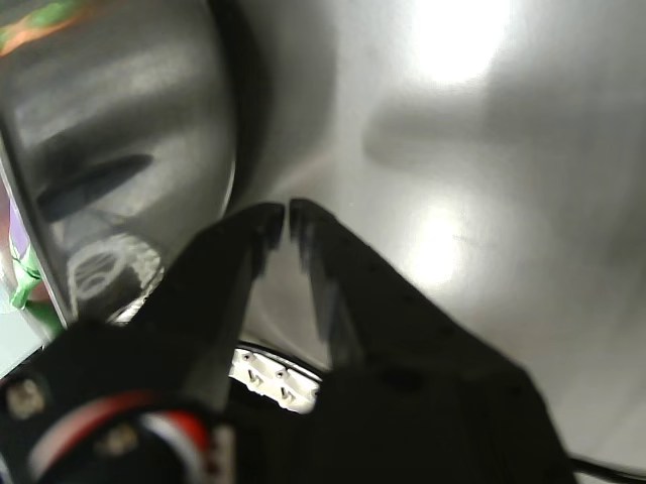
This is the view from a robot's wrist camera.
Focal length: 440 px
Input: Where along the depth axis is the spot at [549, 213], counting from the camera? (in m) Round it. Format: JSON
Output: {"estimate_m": 0.12}
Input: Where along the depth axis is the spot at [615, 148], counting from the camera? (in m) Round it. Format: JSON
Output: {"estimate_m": 0.09}
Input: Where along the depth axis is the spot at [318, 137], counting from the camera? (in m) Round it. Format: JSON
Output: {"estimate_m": 0.15}
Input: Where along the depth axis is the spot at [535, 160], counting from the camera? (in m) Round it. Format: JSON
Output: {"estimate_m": 0.11}
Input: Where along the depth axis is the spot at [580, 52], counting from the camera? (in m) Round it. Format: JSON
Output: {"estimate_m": 0.09}
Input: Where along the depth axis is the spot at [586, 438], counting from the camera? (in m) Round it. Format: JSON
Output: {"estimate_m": 0.15}
